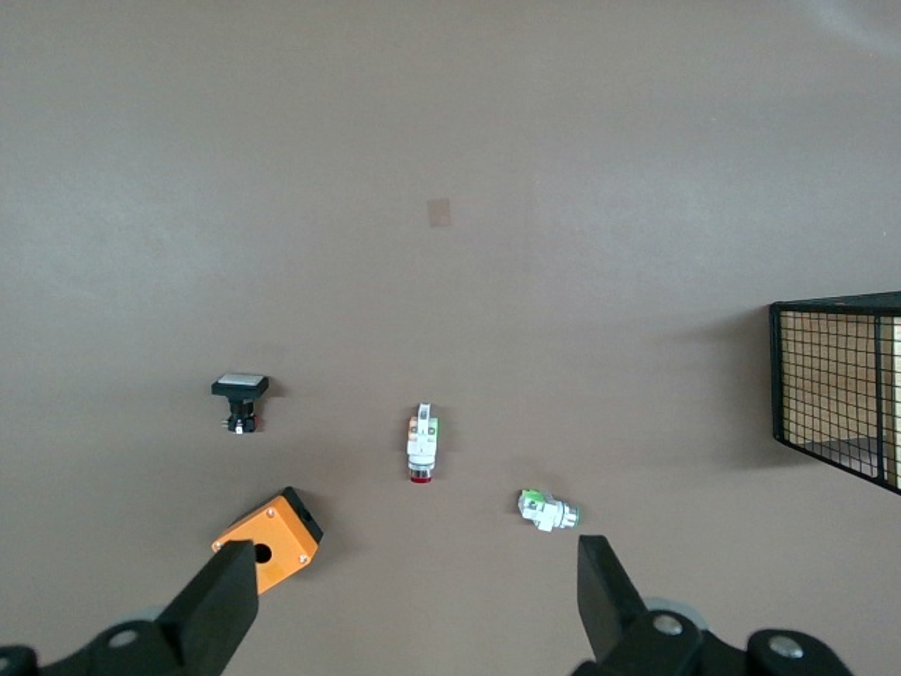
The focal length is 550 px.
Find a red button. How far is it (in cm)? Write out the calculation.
Location: (421, 448)
Endpoints: (418, 482), (425, 404)
Apparent size = √((425 - 418)² + (482 - 404)²) = 78 px
True size ≈ 8.5 cm
Distance = focal length × true size / apparent size = 550 × 8.5 / 78 = 59.9 cm
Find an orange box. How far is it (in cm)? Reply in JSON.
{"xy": [266, 542], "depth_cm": 55.1}
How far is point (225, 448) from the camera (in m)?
0.61
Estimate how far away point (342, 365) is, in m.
0.60
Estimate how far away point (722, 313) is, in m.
0.60
